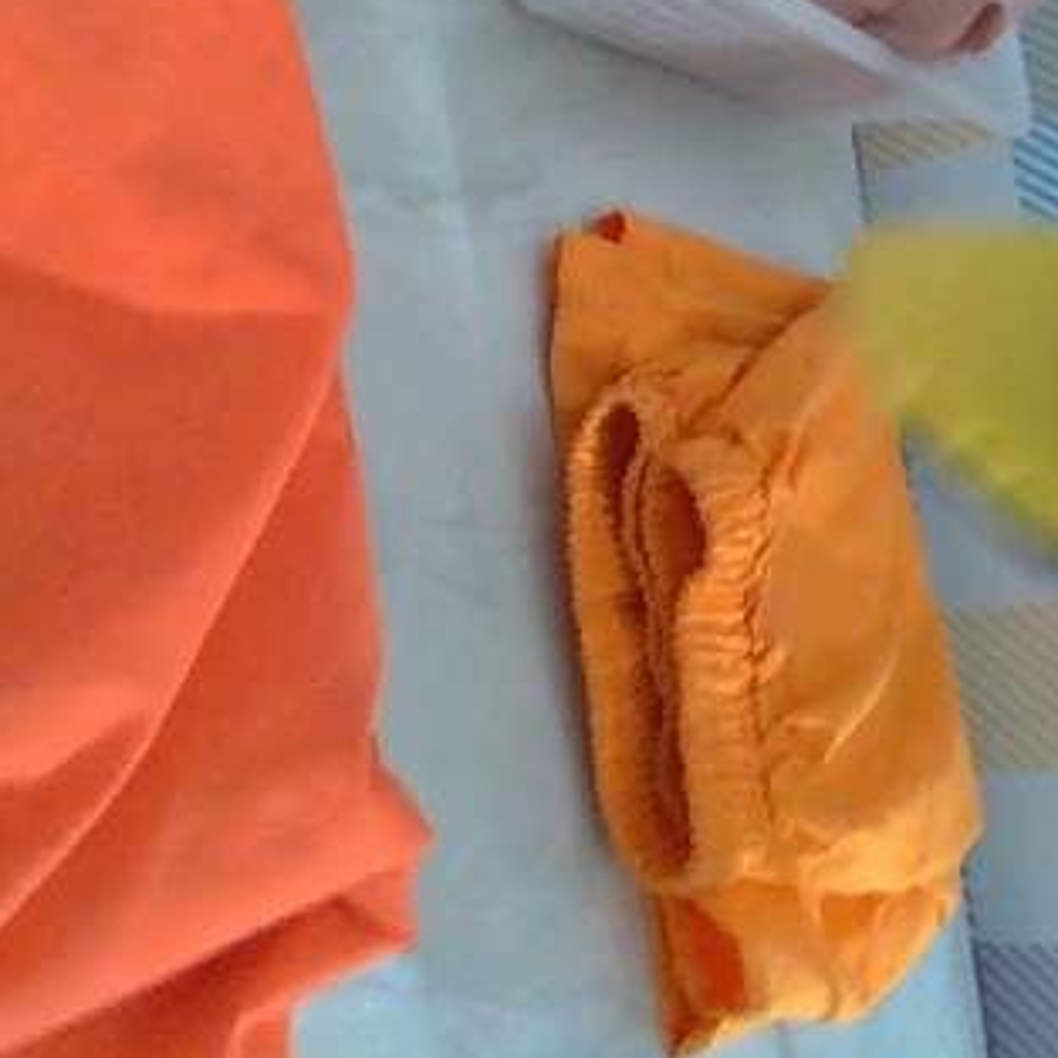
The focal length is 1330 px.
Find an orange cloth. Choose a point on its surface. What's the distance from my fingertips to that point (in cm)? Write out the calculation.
Where the fingertips would meet: at (519, 864), depth ≈ 9.3 cm
Orange cloth: at (785, 789), depth ≈ 44.7 cm
Ahead = object depth - fingertip depth = 44.7 - 9.3 = 35.4 cm
Right of the fingertips ≈ 9.3 cm
Down from the fingertips ≈ 10.9 cm
Distance = √(ahead² + right² + down²) = √(35.4² + 9.3² + 10.9²) = 38.2 cm
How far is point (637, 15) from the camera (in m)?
0.49
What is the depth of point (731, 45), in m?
0.53
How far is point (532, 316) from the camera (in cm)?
47.6
